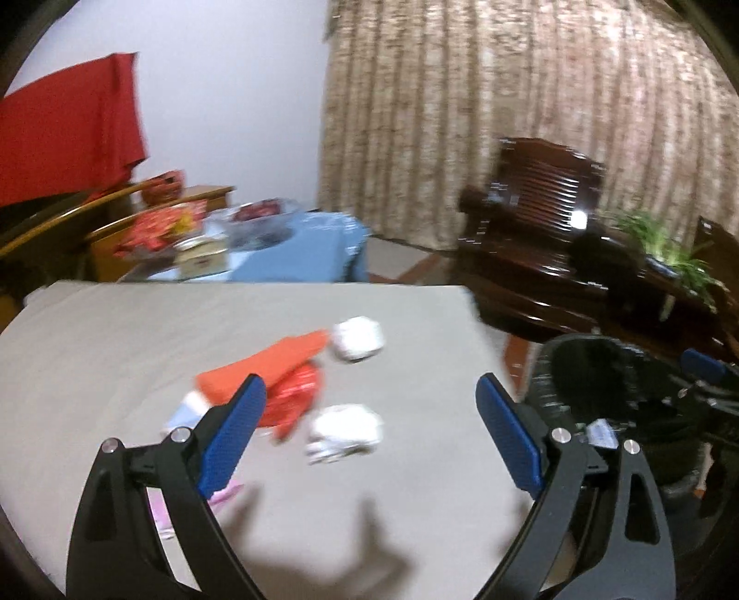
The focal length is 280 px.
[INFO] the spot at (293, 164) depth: 2130 mm
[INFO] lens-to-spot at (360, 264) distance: 1134 mm
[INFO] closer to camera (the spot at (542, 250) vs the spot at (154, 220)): The spot at (154, 220)
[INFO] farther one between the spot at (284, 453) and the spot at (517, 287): The spot at (517, 287)
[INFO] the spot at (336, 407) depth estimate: 254 mm
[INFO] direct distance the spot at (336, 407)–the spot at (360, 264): 916 mm
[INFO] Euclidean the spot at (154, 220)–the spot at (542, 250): 1762 mm
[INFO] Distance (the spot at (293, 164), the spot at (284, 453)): 2376 mm
